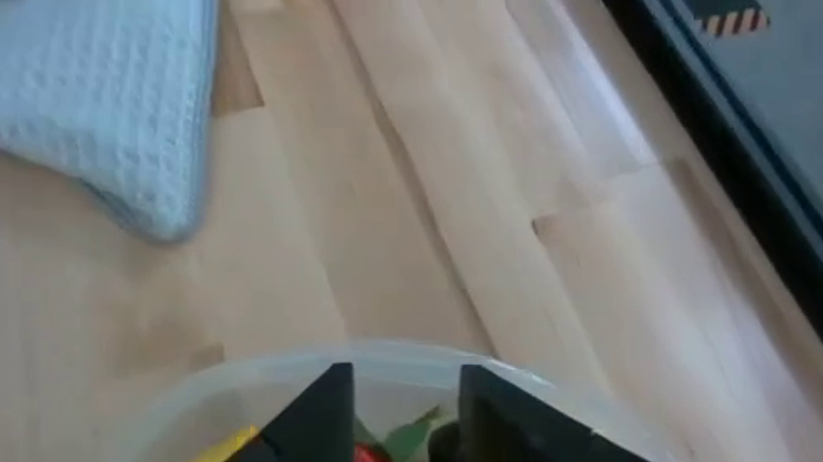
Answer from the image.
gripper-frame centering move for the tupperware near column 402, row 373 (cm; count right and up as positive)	[0.1, -3.7]
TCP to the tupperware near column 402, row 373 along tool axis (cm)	7.3
